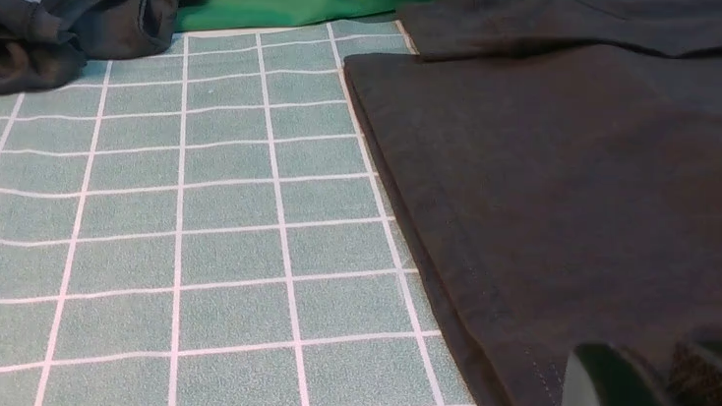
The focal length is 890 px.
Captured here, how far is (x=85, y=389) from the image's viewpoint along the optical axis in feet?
1.072

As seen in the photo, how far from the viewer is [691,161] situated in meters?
0.446

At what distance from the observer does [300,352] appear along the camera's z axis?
1.135 ft

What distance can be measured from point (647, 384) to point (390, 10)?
53.4 centimetres

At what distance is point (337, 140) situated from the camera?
47.8 centimetres

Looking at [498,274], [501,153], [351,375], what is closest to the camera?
[351,375]

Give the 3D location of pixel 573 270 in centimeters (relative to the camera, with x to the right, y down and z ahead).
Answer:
(8.8, 2.8, 37.5)

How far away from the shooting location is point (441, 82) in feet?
1.736

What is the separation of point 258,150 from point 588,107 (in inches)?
7.16

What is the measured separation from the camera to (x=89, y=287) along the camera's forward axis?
37.5 centimetres

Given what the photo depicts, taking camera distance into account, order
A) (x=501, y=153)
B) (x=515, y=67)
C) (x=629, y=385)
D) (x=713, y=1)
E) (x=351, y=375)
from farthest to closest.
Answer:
(x=713, y=1) > (x=515, y=67) > (x=501, y=153) > (x=351, y=375) > (x=629, y=385)

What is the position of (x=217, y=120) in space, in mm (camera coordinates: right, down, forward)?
(-81, -47, 496)

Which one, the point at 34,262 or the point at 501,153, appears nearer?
the point at 34,262

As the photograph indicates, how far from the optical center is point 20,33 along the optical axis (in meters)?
0.515

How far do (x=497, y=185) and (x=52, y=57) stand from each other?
0.283 m

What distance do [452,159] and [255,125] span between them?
0.113 m

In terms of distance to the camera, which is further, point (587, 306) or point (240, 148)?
point (240, 148)

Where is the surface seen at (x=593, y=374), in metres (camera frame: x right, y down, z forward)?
(0.028, 0.020, 0.108)

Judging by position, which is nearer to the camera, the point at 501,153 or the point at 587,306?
the point at 587,306

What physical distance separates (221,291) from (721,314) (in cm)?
19.9

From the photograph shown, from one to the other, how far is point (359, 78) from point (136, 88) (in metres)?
0.135

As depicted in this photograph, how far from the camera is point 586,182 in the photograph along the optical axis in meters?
0.433

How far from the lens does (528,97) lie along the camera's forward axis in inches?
20.08
